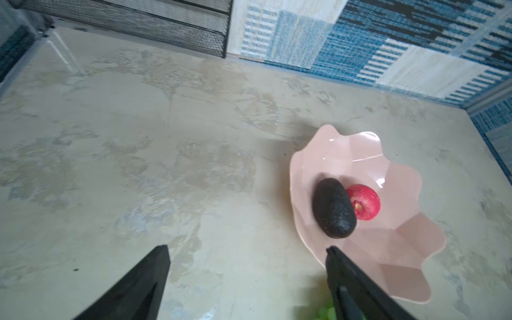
Q: To bring the red fruit at (365, 200) to the middle of the view, should the viewport pan left or right?
A: right
Q: Right or left: which direction should I push the red fruit at (365, 200) to close its gap with the photo's centre line?
A: left
